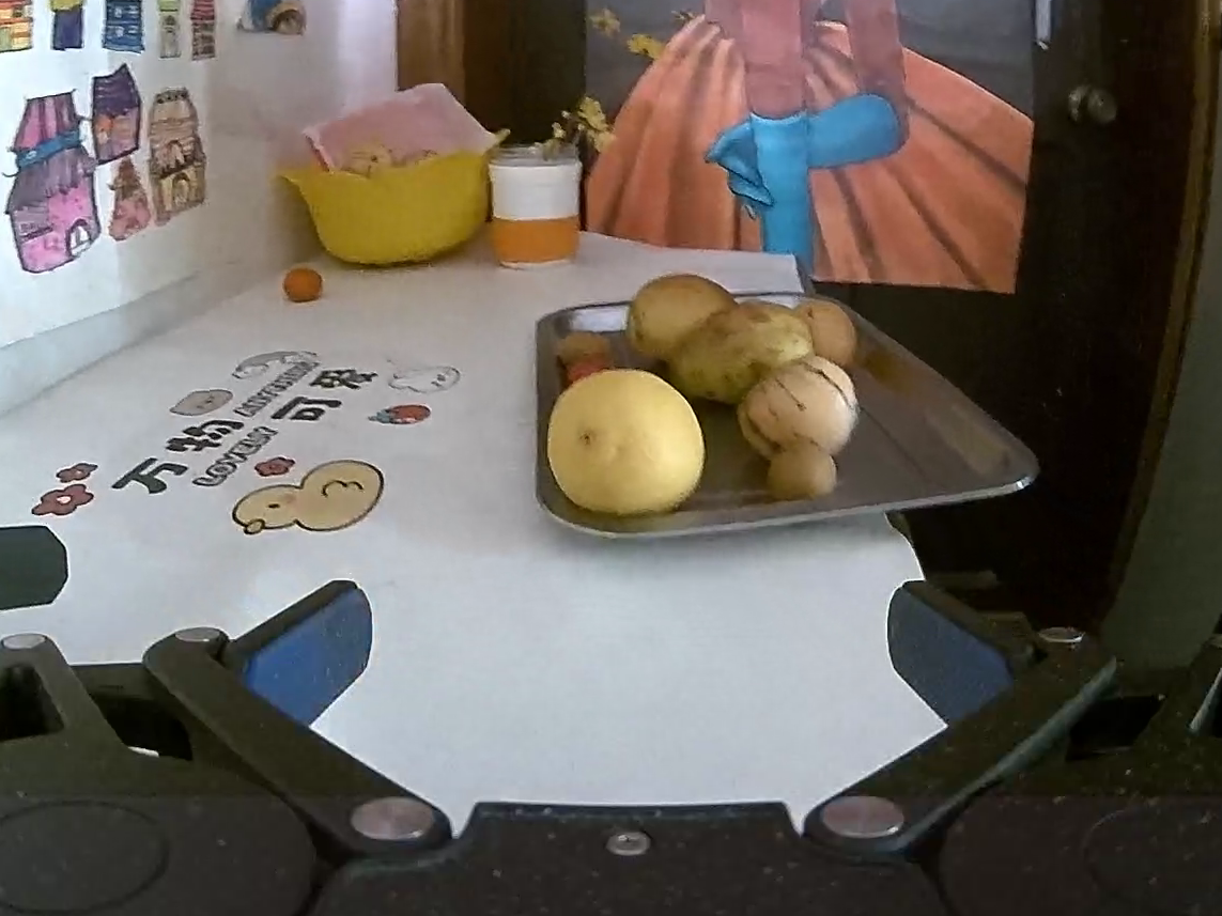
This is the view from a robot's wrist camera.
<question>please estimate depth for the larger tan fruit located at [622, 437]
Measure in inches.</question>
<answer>10.5 in</answer>
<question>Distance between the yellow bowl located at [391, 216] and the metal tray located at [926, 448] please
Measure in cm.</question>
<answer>49.8 cm</answer>
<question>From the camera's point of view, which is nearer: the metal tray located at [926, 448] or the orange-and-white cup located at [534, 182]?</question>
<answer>the metal tray</answer>
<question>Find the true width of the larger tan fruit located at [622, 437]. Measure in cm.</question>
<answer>5.5 cm</answer>
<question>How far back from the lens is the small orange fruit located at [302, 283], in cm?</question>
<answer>60.2 cm</answer>
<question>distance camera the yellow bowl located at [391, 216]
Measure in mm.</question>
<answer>661 mm</answer>
